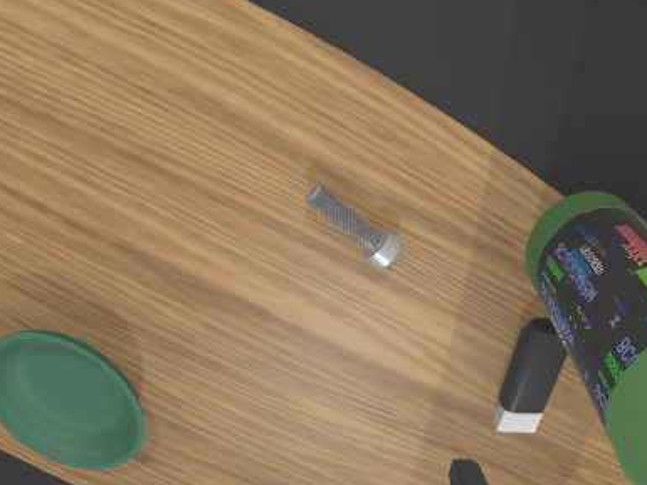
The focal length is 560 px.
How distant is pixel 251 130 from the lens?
18.6cm

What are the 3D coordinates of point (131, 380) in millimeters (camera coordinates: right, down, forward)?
(-88, 62, 238)

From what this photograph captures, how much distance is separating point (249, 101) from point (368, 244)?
0.064 m

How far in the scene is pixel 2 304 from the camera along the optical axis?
8.72 inches

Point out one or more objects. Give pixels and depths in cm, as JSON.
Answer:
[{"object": "bolt", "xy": [357, 227], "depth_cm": 19.1}, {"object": "plug", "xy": [530, 376], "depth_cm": 21.1}, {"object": "bowl", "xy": [63, 400], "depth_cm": 24.1}]

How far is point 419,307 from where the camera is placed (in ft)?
0.707

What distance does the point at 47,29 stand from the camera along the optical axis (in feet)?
0.555

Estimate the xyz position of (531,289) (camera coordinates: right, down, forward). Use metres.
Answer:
(0.083, 0.018, 0.210)

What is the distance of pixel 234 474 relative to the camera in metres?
0.264

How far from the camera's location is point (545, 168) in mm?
189

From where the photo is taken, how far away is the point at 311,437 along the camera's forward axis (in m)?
0.250

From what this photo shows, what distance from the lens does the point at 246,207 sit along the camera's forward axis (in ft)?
0.652
